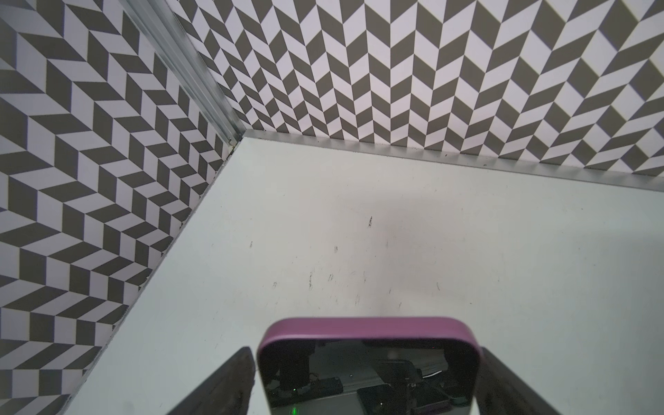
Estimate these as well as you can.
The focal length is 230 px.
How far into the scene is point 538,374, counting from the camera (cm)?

19.8cm

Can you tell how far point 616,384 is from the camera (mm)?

188mm

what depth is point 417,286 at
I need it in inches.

9.6in

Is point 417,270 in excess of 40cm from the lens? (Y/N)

N

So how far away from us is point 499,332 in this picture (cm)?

21.6cm

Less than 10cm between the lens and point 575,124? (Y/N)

N

